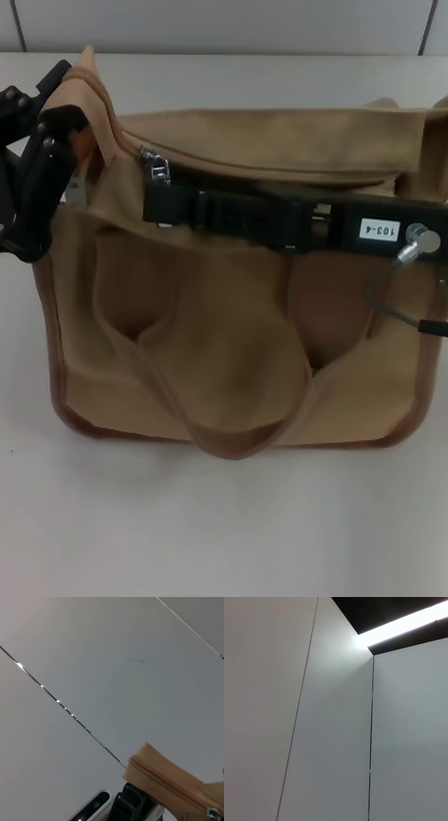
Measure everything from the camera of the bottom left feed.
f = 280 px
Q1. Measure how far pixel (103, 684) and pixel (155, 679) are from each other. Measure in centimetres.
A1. 14.0 centimetres

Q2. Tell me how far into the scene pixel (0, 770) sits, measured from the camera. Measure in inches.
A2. 28.8 inches

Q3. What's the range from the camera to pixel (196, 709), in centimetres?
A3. 74.3 centimetres

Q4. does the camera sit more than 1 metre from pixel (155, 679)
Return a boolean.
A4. false

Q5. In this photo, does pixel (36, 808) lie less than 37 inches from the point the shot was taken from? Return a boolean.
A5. true

